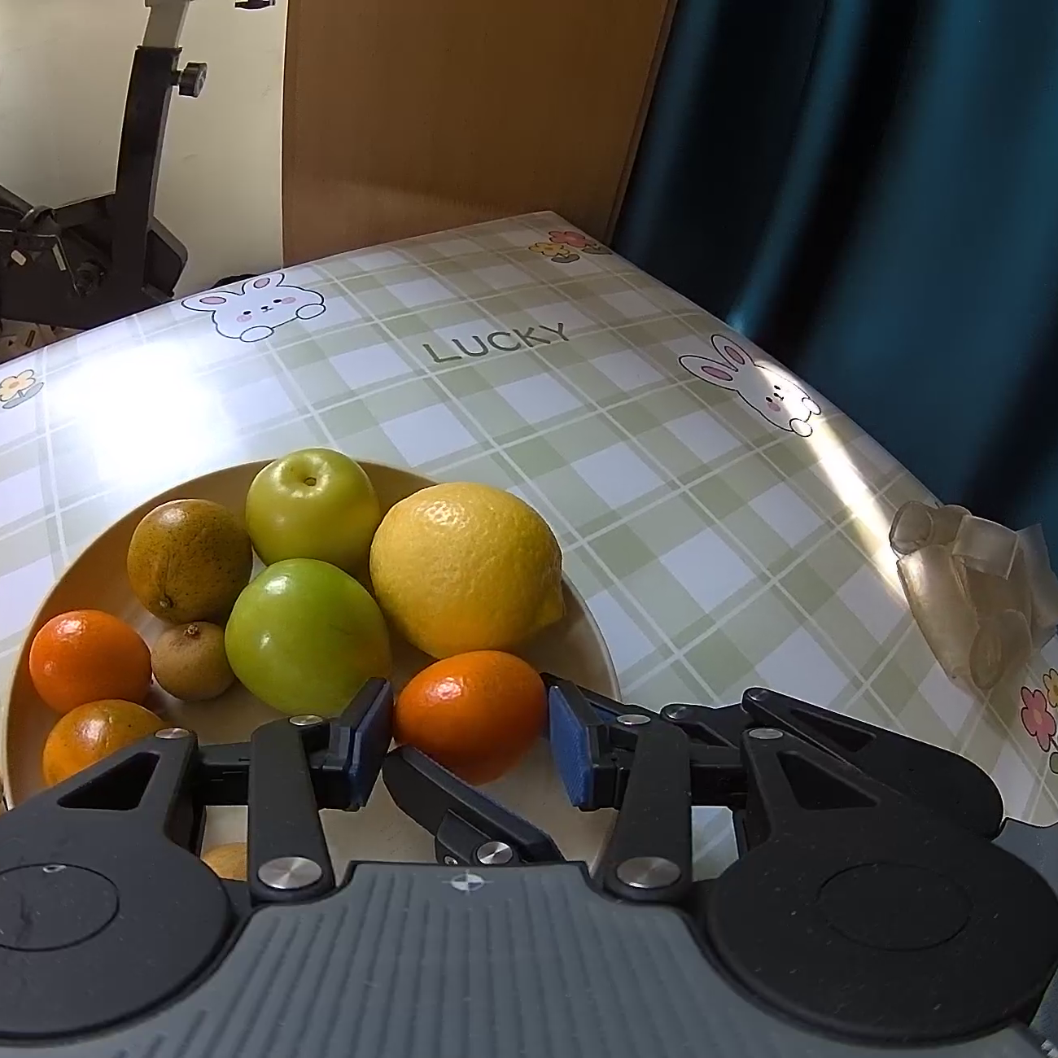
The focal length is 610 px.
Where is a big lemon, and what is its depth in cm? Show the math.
Location: (465, 570)
Edge pixels: (371, 577), (562, 560)
Size in pixels = sqrt((562 - 371)^2 + (577 - 560)^2) = 192 px
Real size: about 5.5 cm
Depth = focal length * real size / size in pixels = 610 * 5.5 / 192 = 17.5 cm
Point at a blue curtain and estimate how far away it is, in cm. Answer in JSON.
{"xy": [889, 203], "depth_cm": 29.2}
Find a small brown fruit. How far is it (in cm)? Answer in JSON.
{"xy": [193, 659], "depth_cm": 15.9}
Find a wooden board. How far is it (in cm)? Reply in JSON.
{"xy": [465, 114], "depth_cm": 40.5}
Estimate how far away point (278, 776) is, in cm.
8.2
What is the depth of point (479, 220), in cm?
48.7
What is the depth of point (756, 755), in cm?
8.4
